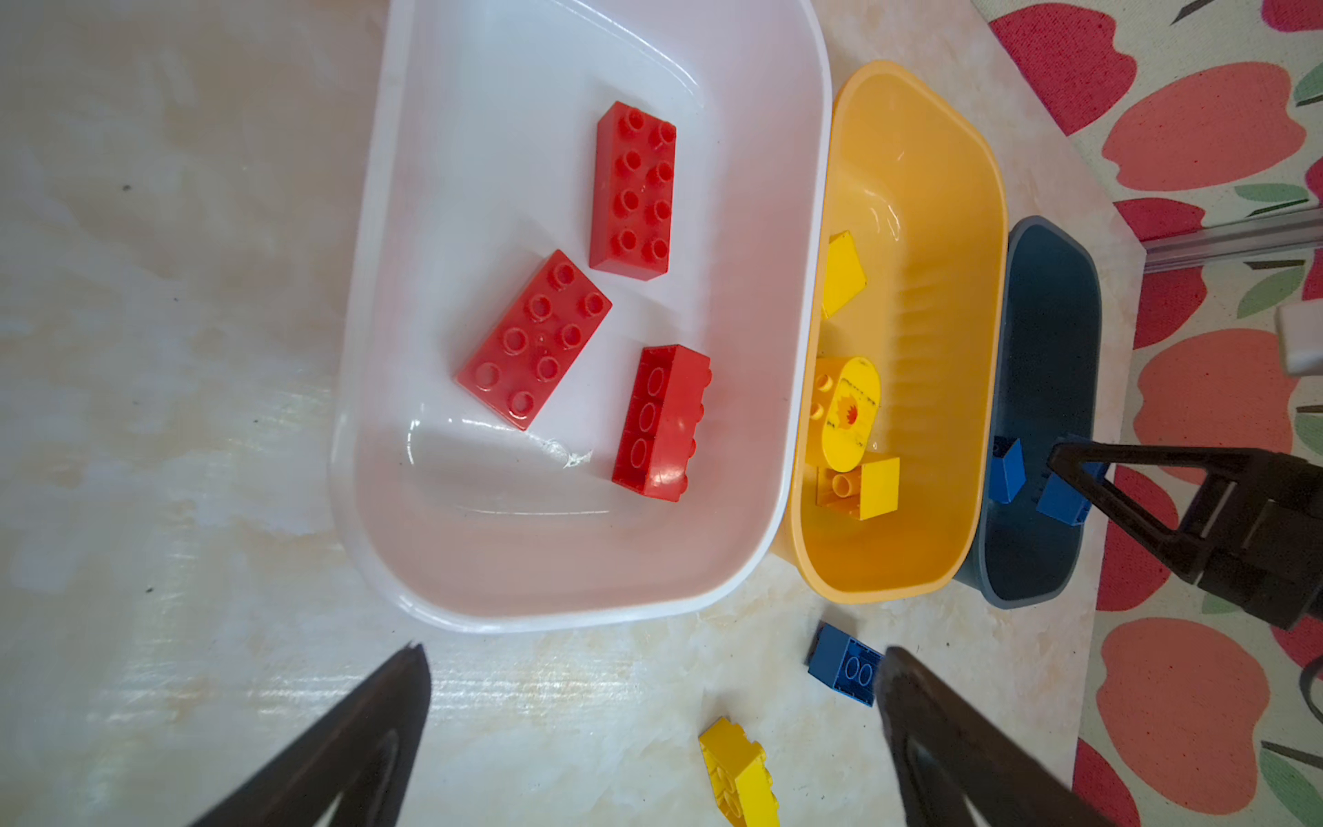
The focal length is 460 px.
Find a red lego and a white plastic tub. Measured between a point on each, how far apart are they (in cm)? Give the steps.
Red lego: pixel (512, 374), depth ~ 18.0 cm
White plastic tub: pixel (489, 524), depth ~ 19.5 cm
Gap across the image ~ 6.0 cm
Depth gap = 19.5 - 18.0 = 1.5 cm
Straight-line distance = sqrt(gap across the image**2 + depth gap**2) = sqrt(6.0**2 + 1.5**2) = 6.2 cm
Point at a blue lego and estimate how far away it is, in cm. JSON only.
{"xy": [843, 661], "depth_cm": 28.9}
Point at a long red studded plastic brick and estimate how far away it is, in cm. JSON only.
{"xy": [672, 377], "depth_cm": 20.5}
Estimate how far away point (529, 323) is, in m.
0.184
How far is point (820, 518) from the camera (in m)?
0.302
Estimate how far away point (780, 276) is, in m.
0.209
